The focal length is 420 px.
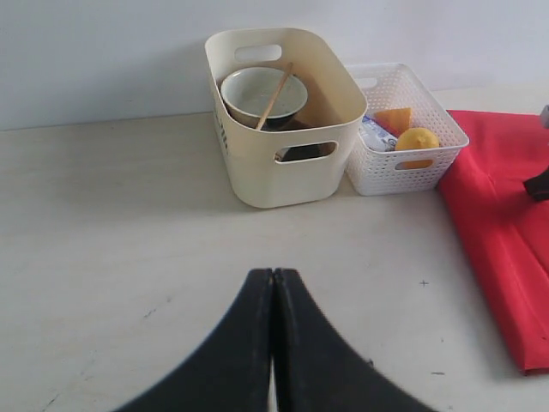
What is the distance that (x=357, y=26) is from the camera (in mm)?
677

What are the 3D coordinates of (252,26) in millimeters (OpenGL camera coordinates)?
(-30, 239, -633)

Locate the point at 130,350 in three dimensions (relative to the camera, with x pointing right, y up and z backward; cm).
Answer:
(-14.3, -16.5, -42.9)

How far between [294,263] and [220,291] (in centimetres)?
9.5

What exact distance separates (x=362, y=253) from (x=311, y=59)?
30.6cm

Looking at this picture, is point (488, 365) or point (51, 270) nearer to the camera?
point (488, 365)

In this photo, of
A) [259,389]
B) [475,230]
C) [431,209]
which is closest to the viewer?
[259,389]

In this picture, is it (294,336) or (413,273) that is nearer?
(294,336)

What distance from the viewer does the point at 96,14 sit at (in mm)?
566

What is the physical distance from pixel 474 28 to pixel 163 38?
523mm

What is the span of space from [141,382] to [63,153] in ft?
1.20

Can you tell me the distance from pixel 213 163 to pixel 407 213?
28.6 cm

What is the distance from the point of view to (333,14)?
25.67 inches

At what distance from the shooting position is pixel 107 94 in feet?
2.14

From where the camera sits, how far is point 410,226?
1.857 feet

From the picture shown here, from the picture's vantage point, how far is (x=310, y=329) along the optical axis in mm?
84

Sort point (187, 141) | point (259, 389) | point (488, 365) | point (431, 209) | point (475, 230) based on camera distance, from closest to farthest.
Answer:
1. point (259, 389)
2. point (488, 365)
3. point (475, 230)
4. point (431, 209)
5. point (187, 141)

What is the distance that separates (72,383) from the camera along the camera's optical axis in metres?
0.40

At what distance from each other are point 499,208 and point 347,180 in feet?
0.67

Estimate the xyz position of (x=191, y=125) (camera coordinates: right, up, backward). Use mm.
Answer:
(-132, 99, -688)

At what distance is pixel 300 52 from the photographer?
0.66 meters

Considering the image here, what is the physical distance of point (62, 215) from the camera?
54.3 centimetres

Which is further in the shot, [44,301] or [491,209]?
[491,209]
